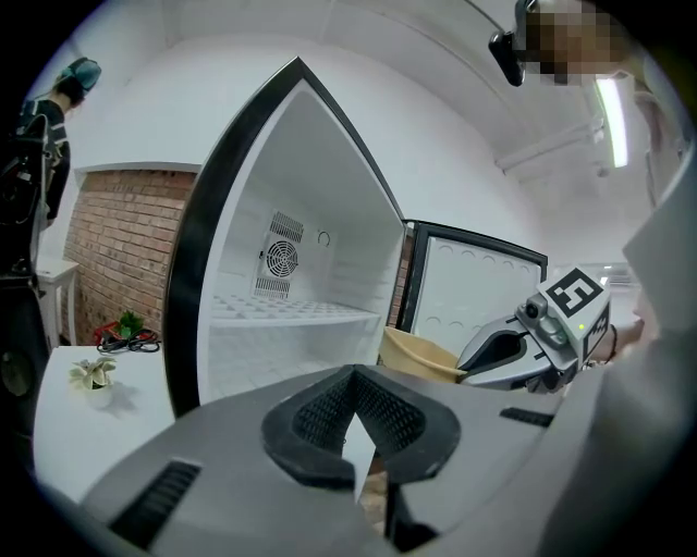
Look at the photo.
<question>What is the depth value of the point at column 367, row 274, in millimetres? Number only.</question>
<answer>437</answer>
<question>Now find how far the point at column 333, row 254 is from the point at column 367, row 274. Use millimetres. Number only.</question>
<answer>133</answer>
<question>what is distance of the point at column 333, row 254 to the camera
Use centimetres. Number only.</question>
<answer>50.1</answer>
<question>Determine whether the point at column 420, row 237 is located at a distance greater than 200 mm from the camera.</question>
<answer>Yes.</answer>
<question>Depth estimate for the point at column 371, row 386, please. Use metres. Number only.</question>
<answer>0.087</answer>
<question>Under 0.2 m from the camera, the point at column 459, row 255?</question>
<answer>No.</answer>
